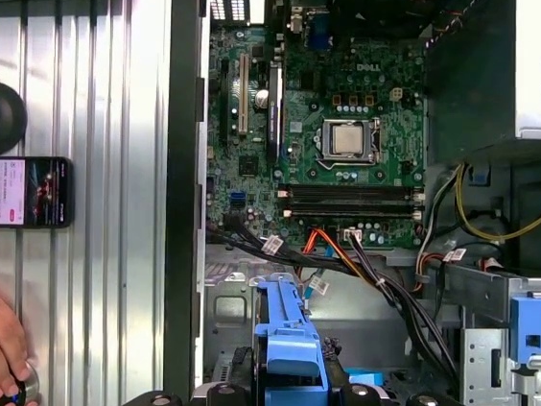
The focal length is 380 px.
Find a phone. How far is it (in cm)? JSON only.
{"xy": [4, 191], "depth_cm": 41.8}
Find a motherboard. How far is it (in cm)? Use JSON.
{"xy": [315, 135], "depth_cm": 41.7}
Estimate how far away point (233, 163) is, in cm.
41.7
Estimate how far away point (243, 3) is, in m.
0.378
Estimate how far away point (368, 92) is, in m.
0.423
